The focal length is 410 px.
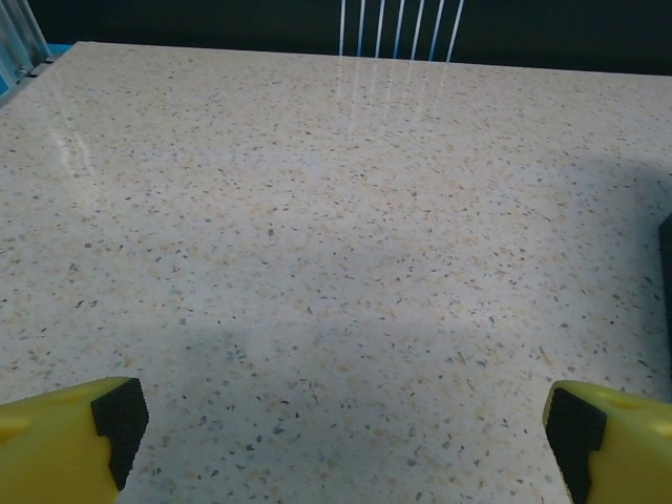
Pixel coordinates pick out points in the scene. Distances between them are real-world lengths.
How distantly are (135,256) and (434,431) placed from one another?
0.171 meters

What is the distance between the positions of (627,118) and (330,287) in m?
0.315

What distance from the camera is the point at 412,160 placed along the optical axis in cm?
28.8

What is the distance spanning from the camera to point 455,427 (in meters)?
0.165

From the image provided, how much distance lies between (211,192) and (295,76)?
17.0cm

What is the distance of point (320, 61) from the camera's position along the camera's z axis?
0.389 meters

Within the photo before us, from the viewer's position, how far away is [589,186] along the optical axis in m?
0.278

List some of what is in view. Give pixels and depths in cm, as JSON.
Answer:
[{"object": "box", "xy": [666, 273], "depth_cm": 22.5}]

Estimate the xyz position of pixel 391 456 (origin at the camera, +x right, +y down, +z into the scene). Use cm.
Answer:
(2.1, 7.9, 15.7)

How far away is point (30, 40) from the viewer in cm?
39.7

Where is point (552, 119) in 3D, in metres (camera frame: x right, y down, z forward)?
(0.181, -0.110, 0.338)

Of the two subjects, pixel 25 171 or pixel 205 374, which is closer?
pixel 205 374

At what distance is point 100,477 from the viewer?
0.259 feet

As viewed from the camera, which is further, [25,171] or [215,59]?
[215,59]

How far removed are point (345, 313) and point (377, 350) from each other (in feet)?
0.079

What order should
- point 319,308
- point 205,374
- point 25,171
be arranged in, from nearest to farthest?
point 205,374 < point 319,308 < point 25,171

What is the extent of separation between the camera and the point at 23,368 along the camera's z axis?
17.3 cm

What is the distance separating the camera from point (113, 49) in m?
0.388
